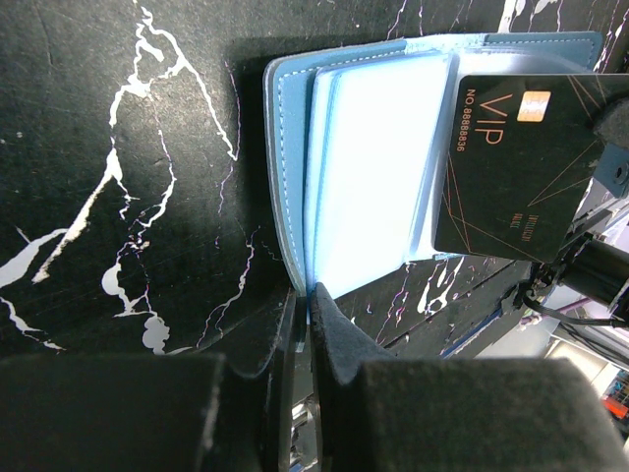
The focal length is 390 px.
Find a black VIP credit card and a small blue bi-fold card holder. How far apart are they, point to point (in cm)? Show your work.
Black VIP credit card: at (525, 152), depth ≈ 14.4 cm
Small blue bi-fold card holder: at (359, 117), depth ≈ 11.3 cm
Offset across the image ≈ 6.7 cm
Depth offset = 14.4 − 11.3 = 3.1 cm
Distance = √(offset across the image² + depth offset²) = √(6.7² + 3.1²) = 7.4 cm
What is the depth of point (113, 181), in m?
0.091
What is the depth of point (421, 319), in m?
0.258
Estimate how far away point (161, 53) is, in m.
0.085
